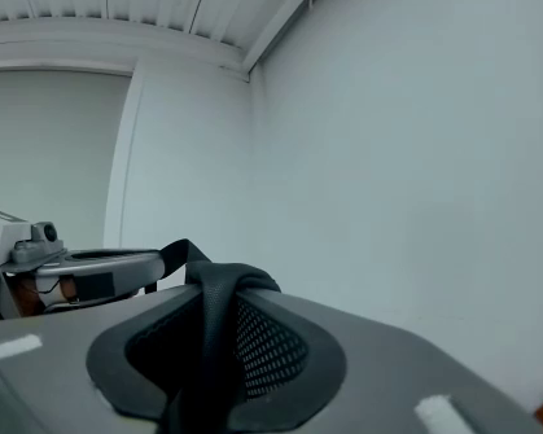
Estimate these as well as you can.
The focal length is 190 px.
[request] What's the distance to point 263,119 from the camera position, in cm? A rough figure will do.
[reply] It's roughly 151 centimetres from the lens.
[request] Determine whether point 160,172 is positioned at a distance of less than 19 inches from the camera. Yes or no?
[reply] No
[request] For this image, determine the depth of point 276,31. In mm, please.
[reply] It's 1195 millimetres away.
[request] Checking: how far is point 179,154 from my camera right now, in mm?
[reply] It's 1239 millimetres away.
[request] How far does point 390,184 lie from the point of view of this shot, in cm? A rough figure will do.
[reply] Looks like 78 centimetres.
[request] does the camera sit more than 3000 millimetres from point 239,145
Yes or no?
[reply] No
